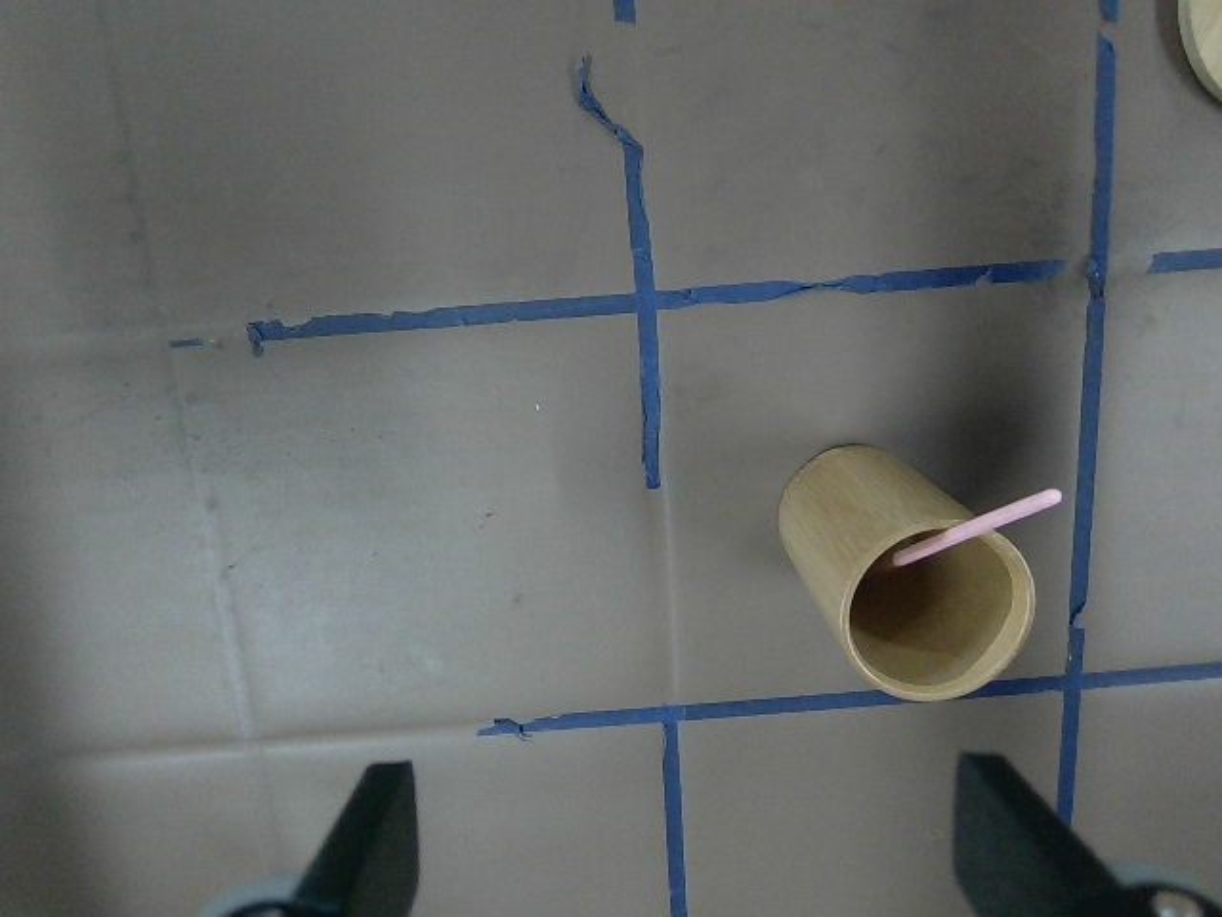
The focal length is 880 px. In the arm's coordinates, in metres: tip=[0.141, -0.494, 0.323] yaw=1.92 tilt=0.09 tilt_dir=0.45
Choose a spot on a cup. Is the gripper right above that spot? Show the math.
Cup: pixel (930, 629)
Going straight down, the gripper lands at: (633, 460)
Error right in the image ≈ 0.139 m
Error up in the image ≈ -0.072 m
Image right, in the arm's axes = (cos(yaw), sin(yaw)) = (cos(1.92), sin(1.92)) = (-0.342, 0.940)
Image up, in the arm's axes = (-sin(yaw), cos(yaw)) = (-0.940, -0.342)
Move = error right · image right + error up · image up = 0.139 · (-0.342, 0.940) + (-0.072) · (-0.940, -0.342) = (0.020, 0.155) m
Target = tip + move = (0.141, -0.494) + (0.020, 0.155) = (0.161, -0.339) m
Length of the move = √(0.020² + 0.155²) = 0.156 m
Lined up (within 0.02 m)? 0.156 ≥ 0.02, so no
